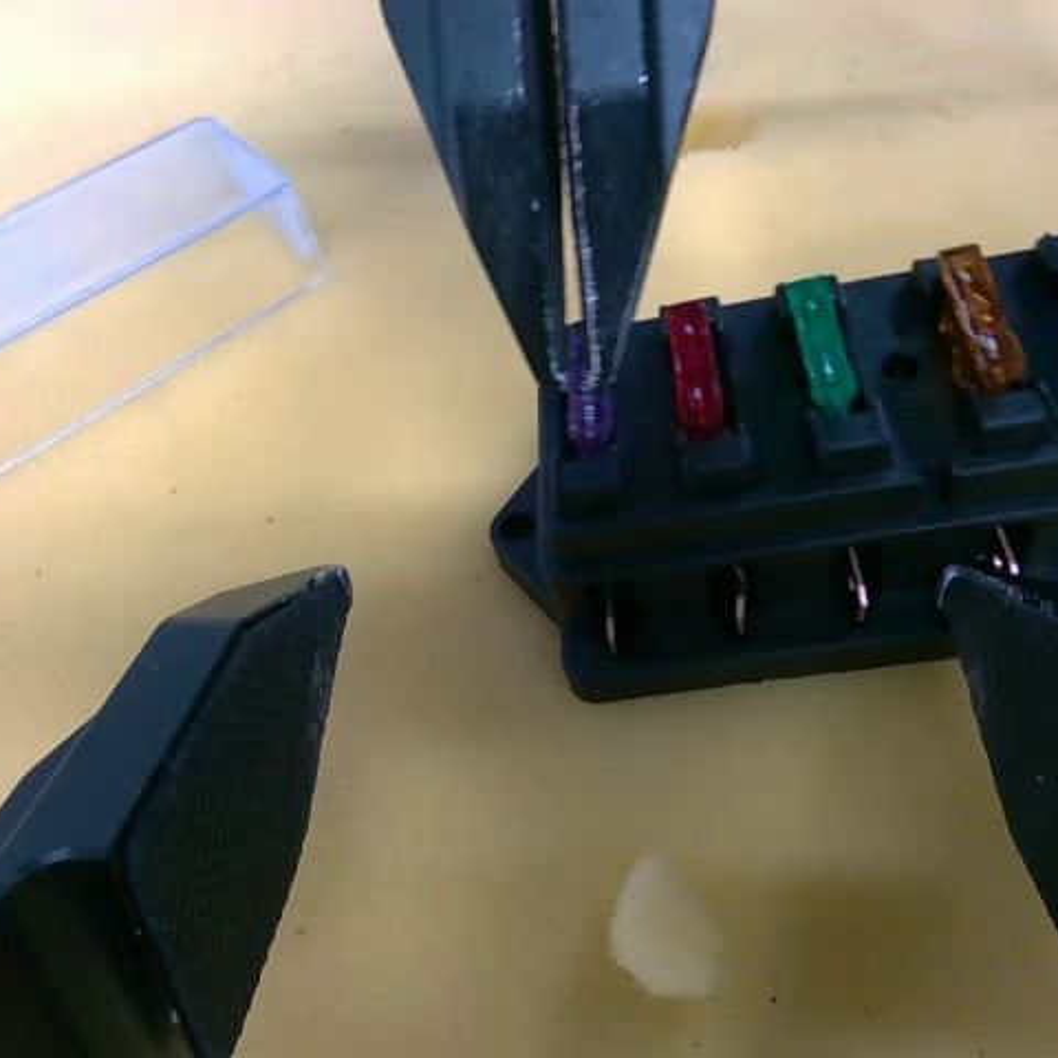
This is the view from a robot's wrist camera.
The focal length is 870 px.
**Question:** Seen from the camera, does reaching the purple fuse seen at [587, 406] from its right put the hand between the green fuse seen at [812, 303] and the purple fuse seen at [587, 406]?
A. yes
B. no
**Answer:** A

**Question:** If paper is unrolled rightward across the image from beyond both, which of the green fuse seen at [812, 303] or the purple fuse seen at [587, 406] vanishes under it first?
A. the purple fuse
B. the green fuse
**Answer:** A

